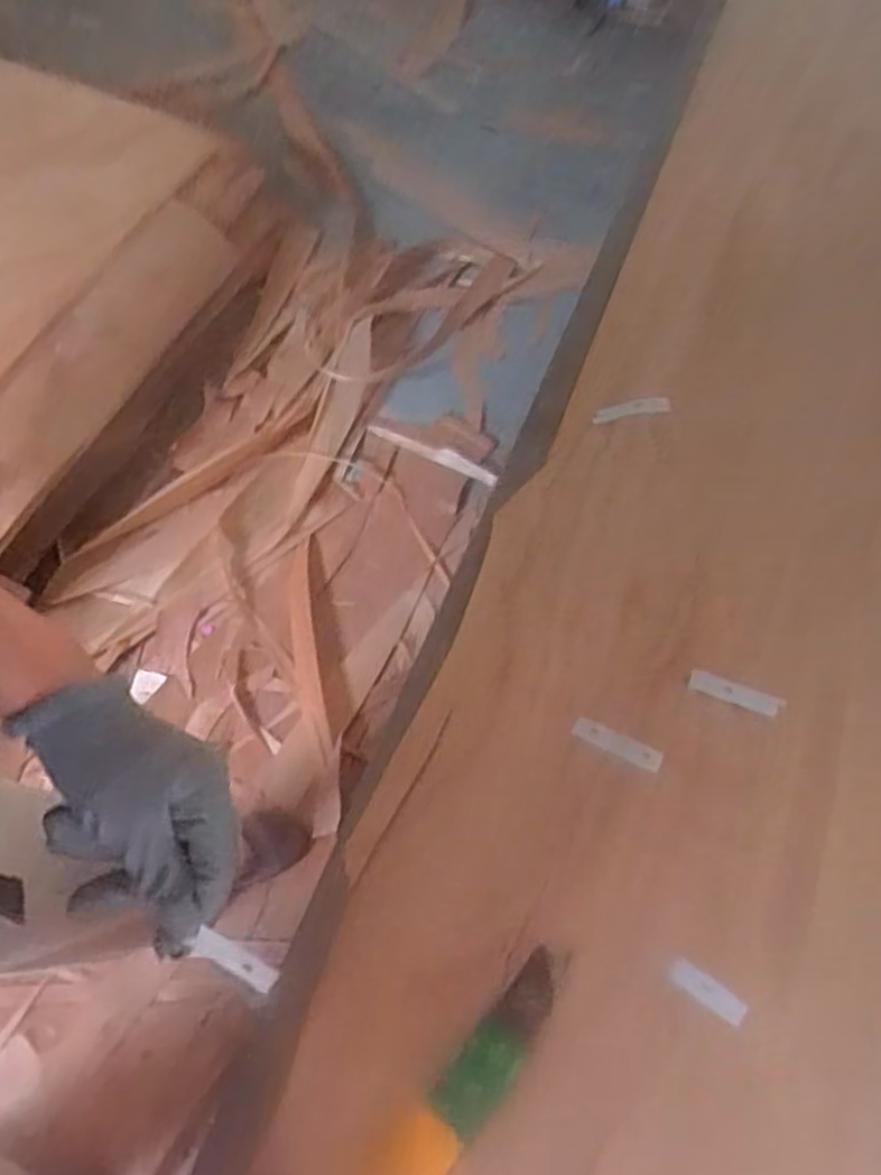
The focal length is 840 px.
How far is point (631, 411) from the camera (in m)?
0.620
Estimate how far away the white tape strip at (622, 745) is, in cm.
49.6
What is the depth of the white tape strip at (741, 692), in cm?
51.7
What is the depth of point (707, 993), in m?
0.431
